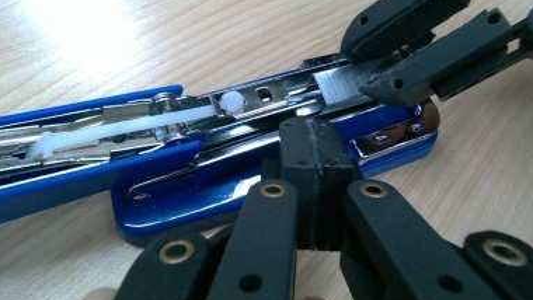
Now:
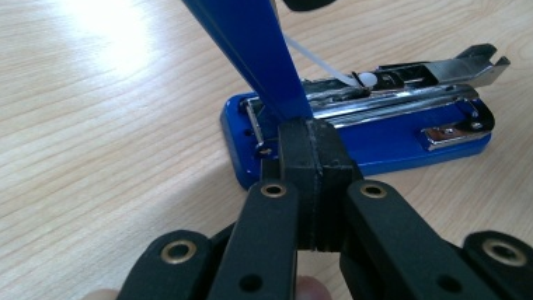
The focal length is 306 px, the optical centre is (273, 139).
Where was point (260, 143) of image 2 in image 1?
[133, 187]
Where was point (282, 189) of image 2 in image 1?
on the gripper
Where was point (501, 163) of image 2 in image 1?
[451, 165]
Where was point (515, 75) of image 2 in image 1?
hidden
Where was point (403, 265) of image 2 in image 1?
on the gripper
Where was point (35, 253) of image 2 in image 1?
out of view
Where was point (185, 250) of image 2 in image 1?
on the gripper
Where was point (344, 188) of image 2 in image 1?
on the gripper
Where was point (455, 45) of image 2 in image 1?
hidden
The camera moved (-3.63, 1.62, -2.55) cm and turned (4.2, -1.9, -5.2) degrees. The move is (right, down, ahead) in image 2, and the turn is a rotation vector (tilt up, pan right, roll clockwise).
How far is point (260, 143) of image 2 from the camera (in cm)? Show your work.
In image 1: (133, 187)
Lens distortion: small
Corrected for the turn = (133, 187) rotated by (-4.2, 1.9, 5.2) degrees = (139, 197)
Parallax in x = 139 − 260 = -121 px
Pixels from centre = 139 − 273 = -134 px
Depth = (focal length × move right − pixels from centre × move ahead) ÷ parallax = (306 × (-3.63) − (-134) × (-2.55)) ÷ (-121) = (-1110.78 − 341.7) ÷ (-121) = -1452.48 ÷ (-121) = 12.0 cm
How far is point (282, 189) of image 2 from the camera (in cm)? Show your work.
In image 1: it moves with the camera, so can't triangulate
Depth ≈ 5.5 cm
